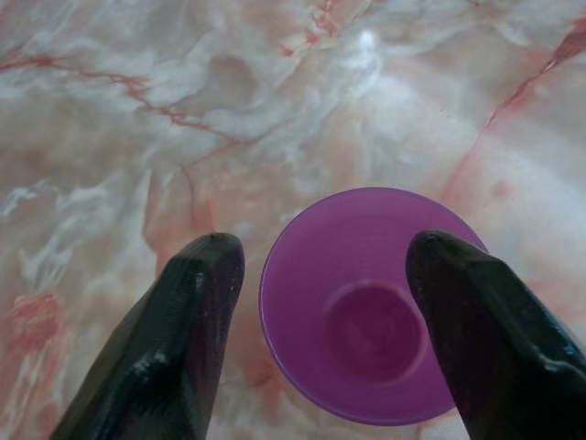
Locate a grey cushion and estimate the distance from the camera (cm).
I can't find the grey cushion in this picture.

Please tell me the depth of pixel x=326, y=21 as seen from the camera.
About 30.8 centimetres.

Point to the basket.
I don't see any basket in this image.

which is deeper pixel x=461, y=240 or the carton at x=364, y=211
I can't answer that: there isn't a carton in the photo.

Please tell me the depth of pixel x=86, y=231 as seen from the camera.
About 26.0 centimetres.

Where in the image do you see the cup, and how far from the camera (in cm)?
x=367, y=311, 18.8 centimetres

